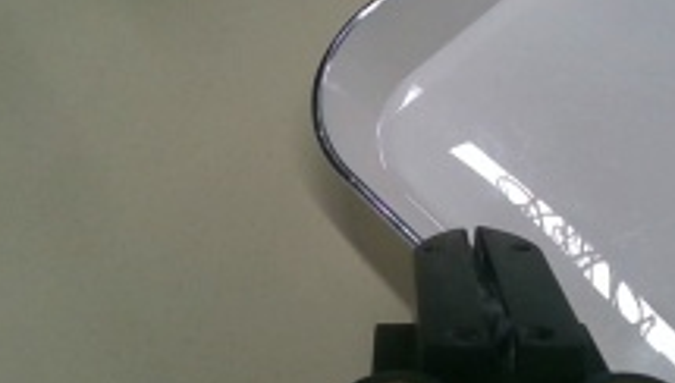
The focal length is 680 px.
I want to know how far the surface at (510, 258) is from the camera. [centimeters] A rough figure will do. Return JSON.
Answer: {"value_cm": 9}
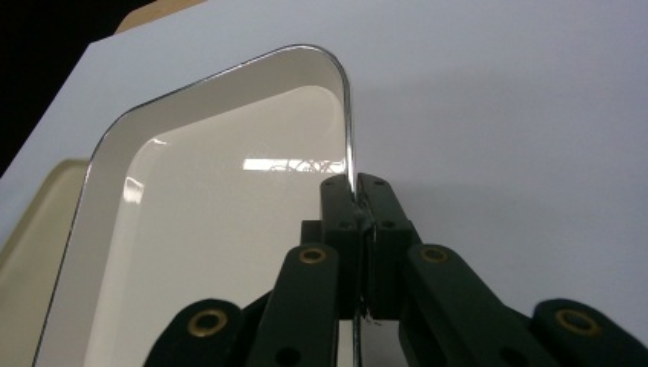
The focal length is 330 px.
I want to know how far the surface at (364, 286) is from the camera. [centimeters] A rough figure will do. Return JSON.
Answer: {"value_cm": 8}
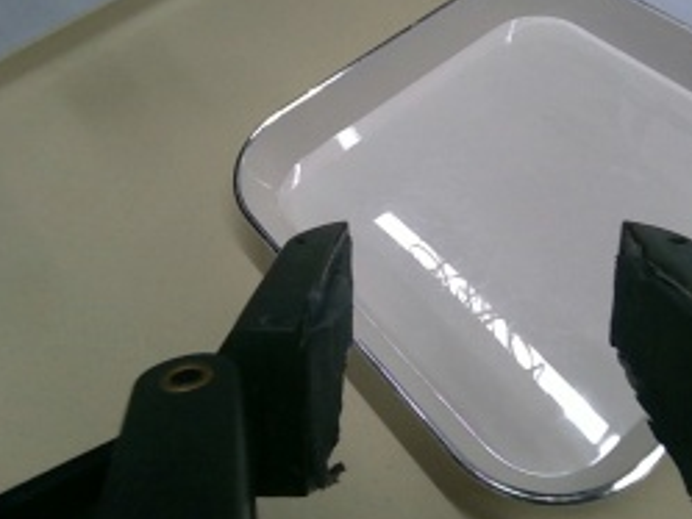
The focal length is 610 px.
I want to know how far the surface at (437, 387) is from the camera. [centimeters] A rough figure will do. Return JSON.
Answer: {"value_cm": 17}
